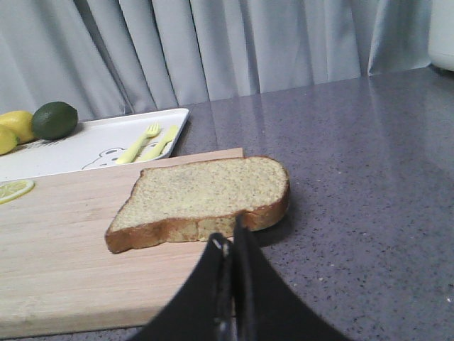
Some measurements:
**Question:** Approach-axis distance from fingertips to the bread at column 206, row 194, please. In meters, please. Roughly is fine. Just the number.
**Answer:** 0.16

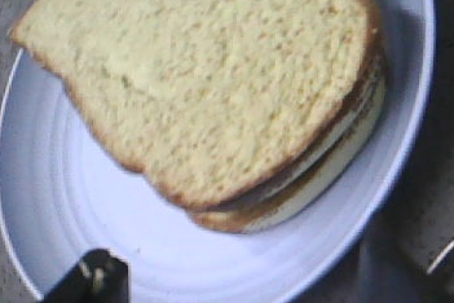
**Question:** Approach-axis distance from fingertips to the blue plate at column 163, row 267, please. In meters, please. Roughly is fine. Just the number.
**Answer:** 0.13

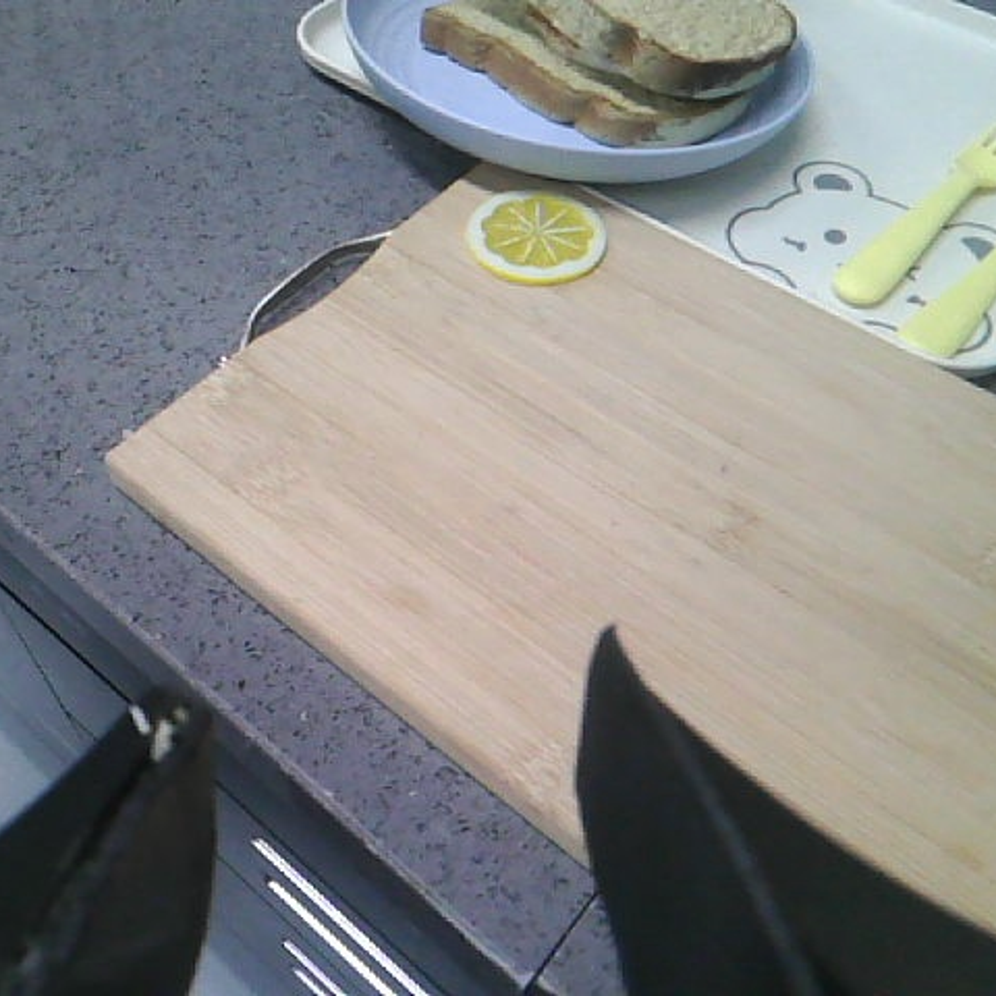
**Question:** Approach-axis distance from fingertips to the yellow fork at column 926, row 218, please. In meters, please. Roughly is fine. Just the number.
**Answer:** 0.37

